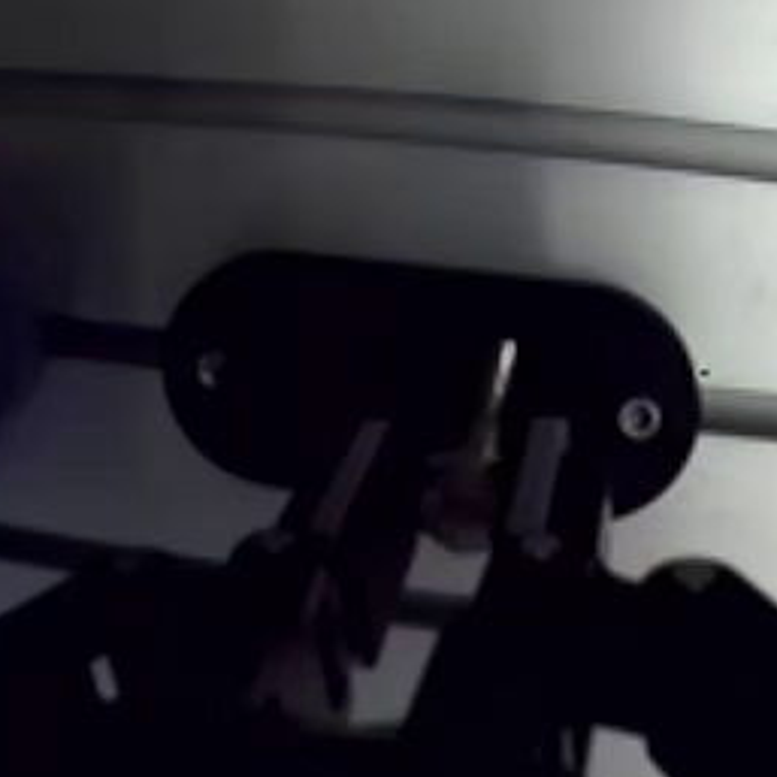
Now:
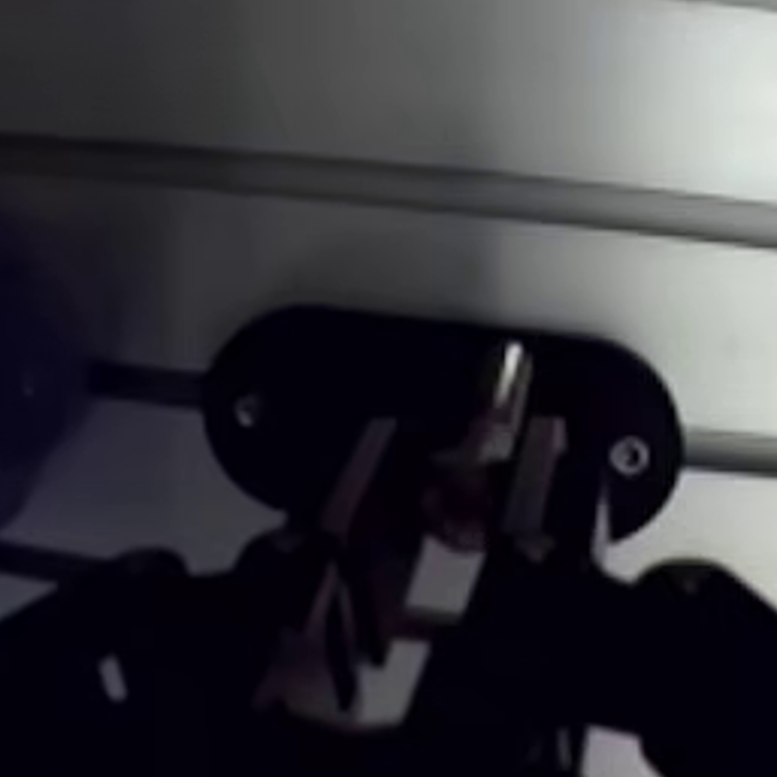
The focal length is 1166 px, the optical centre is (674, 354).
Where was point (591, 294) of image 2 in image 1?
[598, 235]
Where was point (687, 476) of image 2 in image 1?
[705, 439]
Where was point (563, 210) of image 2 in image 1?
[572, 142]
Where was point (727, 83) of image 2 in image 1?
out of view
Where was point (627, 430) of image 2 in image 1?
[636, 391]
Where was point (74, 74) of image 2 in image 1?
[26, 0]
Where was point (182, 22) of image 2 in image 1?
out of view
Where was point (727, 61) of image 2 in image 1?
out of view
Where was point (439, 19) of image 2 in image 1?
out of view
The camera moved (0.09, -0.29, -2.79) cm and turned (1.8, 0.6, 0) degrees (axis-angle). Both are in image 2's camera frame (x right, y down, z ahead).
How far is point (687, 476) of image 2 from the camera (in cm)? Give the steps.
Same point in image 1: (705, 439)
Lens distortion: small
With the camera's turn undone = (705, 439) rotated by (-1.8, -0.6, 0) degrees = (693, 476)
Parallax in x = 693 - 687 = 6 px, too small to triangulate
Depth by eye ≈ 25.4 cm
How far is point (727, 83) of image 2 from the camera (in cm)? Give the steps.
Same point in image 1: out of view, so can't triangulate
Depth by eye ≈ 23.6 cm
